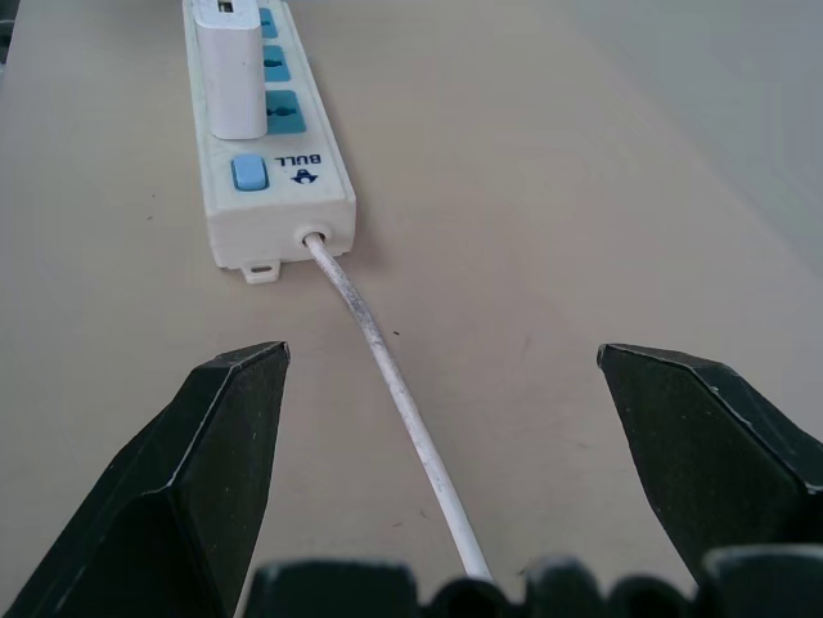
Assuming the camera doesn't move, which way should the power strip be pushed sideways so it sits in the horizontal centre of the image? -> right
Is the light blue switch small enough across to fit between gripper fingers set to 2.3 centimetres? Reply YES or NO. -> YES
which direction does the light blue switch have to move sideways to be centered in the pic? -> right
